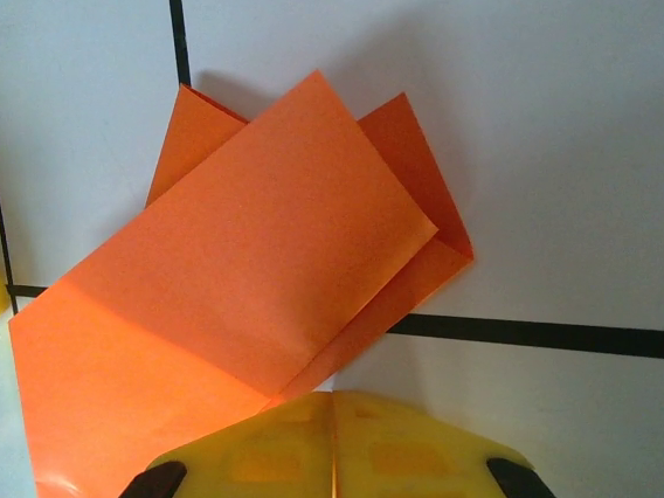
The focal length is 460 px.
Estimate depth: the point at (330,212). 7.4 cm
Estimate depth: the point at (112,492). 11.5 cm
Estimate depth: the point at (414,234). 7.3 cm
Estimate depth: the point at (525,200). 6.9 cm
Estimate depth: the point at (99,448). 10.9 cm
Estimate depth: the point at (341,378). 9.2 cm
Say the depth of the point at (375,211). 7.2 cm
